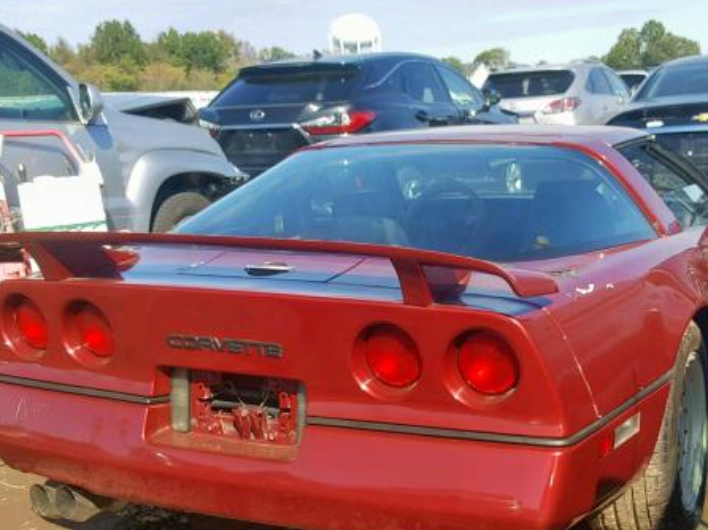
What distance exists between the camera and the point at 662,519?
3.17m

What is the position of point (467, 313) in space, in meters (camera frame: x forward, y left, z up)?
(2.51, -0.27, -0.11)

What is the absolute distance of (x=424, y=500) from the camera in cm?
253

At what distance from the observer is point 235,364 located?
2.80 metres

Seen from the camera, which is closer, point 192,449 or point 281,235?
point 192,449

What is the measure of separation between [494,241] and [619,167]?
73cm

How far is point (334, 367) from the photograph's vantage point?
2677 mm

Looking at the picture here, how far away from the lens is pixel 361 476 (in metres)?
2.61

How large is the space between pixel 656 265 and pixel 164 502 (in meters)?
1.62

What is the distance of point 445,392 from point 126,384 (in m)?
0.94

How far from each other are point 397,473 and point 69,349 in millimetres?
1076

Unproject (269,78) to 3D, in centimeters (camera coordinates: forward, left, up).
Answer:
(939, 73, 161)

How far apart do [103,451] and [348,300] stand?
851mm

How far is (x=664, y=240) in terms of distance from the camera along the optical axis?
11.7 feet

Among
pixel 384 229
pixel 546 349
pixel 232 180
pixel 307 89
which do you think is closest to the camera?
pixel 546 349

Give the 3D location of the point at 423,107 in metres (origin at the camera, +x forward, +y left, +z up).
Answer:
(9.78, -0.63, 1.43)

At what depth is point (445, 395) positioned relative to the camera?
255cm

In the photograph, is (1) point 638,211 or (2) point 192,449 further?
(1) point 638,211

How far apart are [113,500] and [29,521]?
875mm

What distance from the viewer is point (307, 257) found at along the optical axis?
309cm

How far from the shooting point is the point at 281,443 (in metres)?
2.80

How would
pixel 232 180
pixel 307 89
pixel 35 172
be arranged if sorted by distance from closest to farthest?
pixel 35 172, pixel 232 180, pixel 307 89

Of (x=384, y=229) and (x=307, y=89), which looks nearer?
(x=384, y=229)
